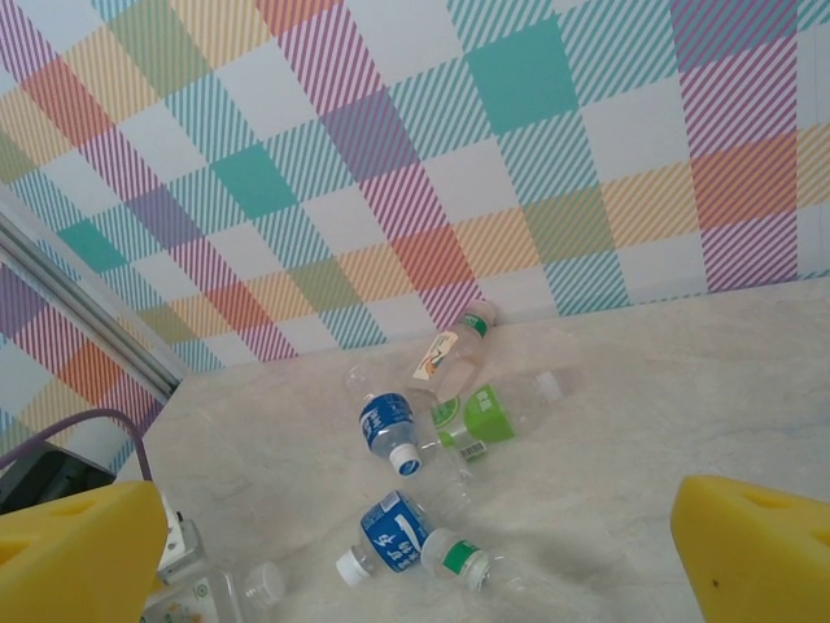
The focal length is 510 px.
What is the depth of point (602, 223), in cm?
57.4
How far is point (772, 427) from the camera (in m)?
0.445
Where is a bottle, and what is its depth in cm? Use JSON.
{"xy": [448, 366], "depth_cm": 61.6}
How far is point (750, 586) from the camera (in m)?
0.074
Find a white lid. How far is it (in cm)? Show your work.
Position in the image: (350, 567)
Edge pixels: (341, 555), (359, 582)
Size in the image = √((359 - 341)² + (582 - 555)²) = 32 px
True size ≈ 2.9 cm
Distance from the camera = focal length · true size / size in the image = 510 · 2.9 / 32 = 46.2 cm
